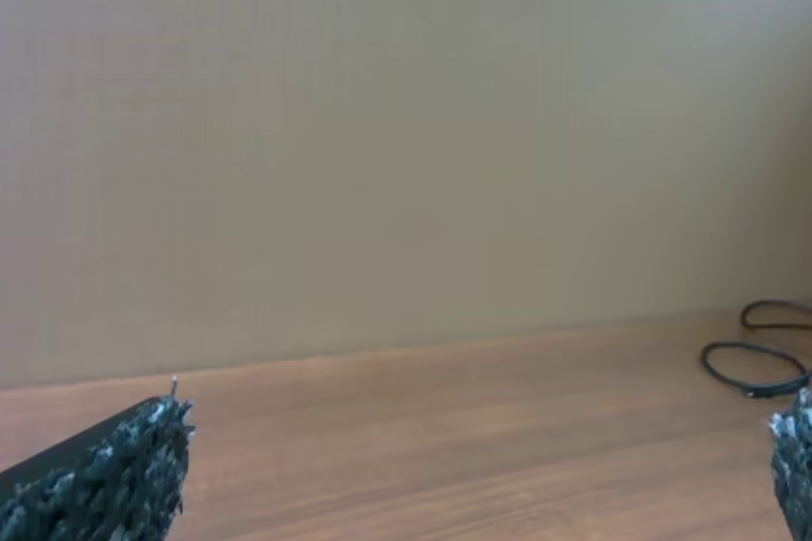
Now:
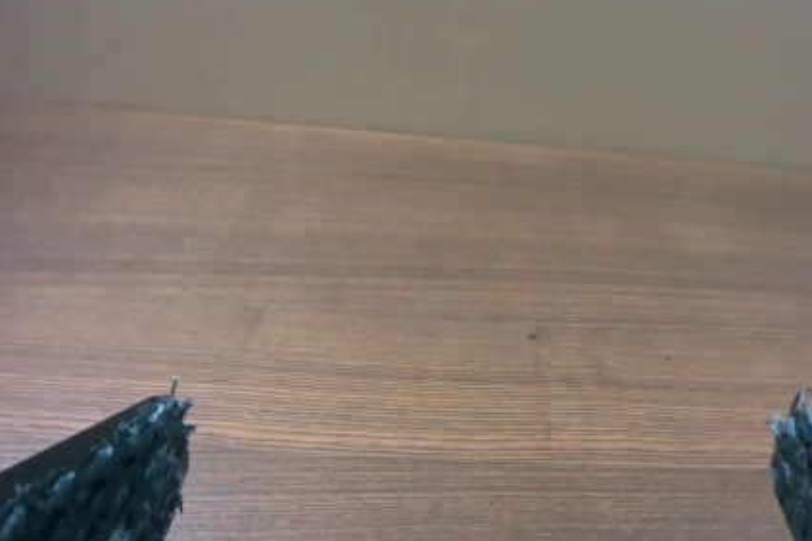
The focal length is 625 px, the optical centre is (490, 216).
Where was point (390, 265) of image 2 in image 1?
[179, 535]
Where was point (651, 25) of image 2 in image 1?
[413, 233]
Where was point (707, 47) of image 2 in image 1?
[465, 243]
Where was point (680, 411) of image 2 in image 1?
out of view
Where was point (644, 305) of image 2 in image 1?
[436, 511]
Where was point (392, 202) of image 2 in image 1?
hidden
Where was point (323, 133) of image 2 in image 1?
[99, 389]
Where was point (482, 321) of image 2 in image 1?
out of view
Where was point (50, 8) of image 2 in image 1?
out of view
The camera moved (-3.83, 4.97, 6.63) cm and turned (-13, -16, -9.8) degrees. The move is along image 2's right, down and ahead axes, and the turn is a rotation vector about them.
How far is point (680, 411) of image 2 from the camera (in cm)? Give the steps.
In image 1: out of view, so can't triangulate
Estimated depth ≈ 34.1 cm
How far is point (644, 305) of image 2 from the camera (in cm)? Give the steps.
In image 1: (436, 511)
Lens distortion: small
With the camera's turn undone = (436, 511) rotated by (13, 16, 9.8) degrees = (575, 355)
Shift in x = 575 − 644 = -69 px
Pixels from centre = 575 − 490 = 85 px
Depth = (focal length × move right − pixels from centre × move ahead) ÷ shift = (625 × (-3.83) − 85 × 6.63) ÷ (-69) = (-2393.75 − 563.55) ÷ (-69) = -2957.3 ÷ (-69) = 42.9 cm
